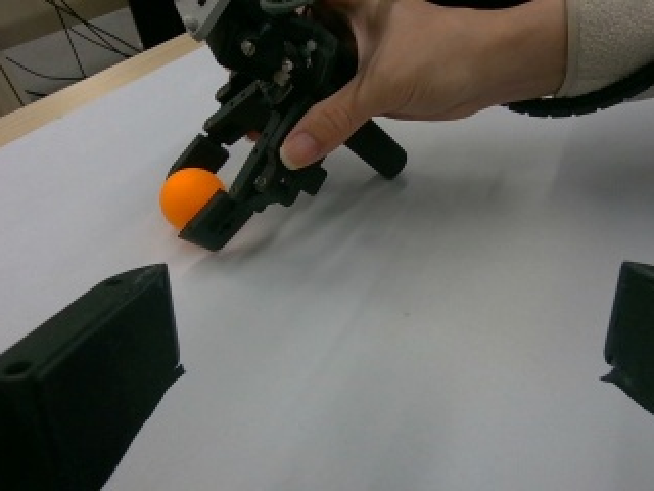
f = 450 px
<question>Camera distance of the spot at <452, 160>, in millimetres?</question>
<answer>Around 337 millimetres</answer>
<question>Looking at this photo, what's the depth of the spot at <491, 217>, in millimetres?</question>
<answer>Around 289 millimetres</answer>
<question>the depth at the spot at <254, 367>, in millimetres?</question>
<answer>Around 222 millimetres</answer>
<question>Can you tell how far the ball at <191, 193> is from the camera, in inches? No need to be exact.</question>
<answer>Around 10 inches</answer>
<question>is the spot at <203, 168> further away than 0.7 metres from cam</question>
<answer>No</answer>
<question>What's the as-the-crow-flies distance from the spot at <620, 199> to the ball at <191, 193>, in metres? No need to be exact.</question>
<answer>Around 0.28 metres</answer>
